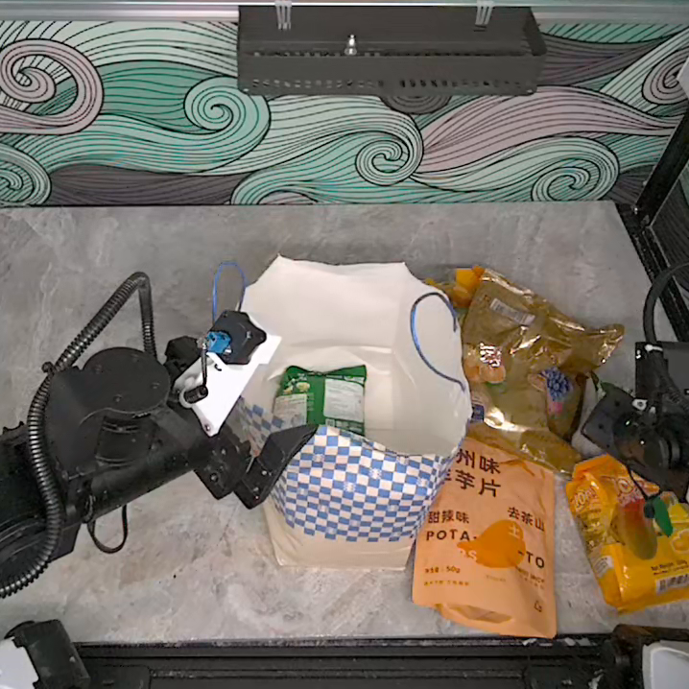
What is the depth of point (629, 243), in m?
1.222
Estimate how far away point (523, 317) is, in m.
0.989
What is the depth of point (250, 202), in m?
1.284
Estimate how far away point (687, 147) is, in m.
1.172
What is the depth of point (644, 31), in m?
1.038
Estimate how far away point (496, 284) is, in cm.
103.2
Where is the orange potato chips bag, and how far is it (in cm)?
(492, 504), 86.9 cm
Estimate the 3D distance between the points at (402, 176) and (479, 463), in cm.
53.6
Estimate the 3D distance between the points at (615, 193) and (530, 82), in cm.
45.6
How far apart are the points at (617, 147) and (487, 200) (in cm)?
23.2
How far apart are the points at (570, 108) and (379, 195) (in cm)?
34.6
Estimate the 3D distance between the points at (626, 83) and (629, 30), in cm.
9.7
